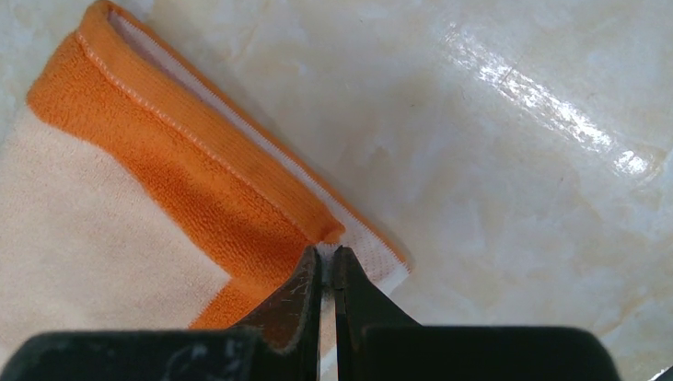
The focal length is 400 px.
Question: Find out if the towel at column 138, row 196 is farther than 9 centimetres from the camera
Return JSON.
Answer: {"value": true}

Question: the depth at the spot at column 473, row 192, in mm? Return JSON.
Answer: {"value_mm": 157}

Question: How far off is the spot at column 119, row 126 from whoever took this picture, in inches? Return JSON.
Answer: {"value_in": 6.6}

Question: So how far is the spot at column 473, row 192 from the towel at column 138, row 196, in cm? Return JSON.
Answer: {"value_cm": 14.4}

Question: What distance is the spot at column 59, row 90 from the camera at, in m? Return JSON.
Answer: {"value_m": 0.168}

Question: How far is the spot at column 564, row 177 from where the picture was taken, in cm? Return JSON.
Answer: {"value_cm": 14.8}

